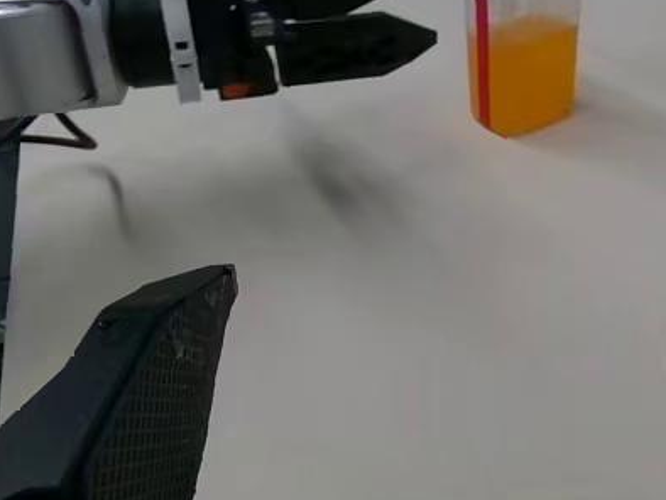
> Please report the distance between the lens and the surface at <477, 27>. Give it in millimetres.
Its depth is about 353 millimetres.
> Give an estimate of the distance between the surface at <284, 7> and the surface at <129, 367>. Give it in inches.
11.2 inches or so.
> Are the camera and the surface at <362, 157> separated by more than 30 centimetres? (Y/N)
Y
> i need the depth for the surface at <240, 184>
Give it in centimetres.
Approximately 38.7 centimetres.
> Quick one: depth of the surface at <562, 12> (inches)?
Estimated at 13.9 inches.
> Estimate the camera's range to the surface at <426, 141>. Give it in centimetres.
The surface at <426, 141> sits about 39.4 centimetres away.
